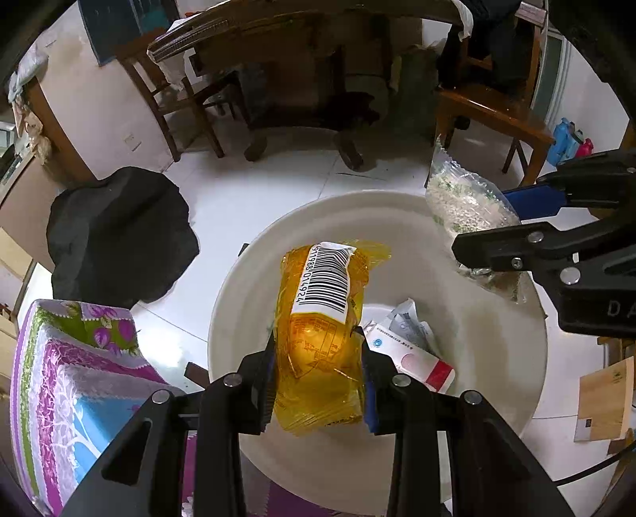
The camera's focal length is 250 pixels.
Determine the physical width of the barcode label. Report lengths in inches. Leave out the unit.
Answer: 0.9
depth from camera for the barcode label
Report lengths in inches. Leave out the unit.
Answer: 4.1
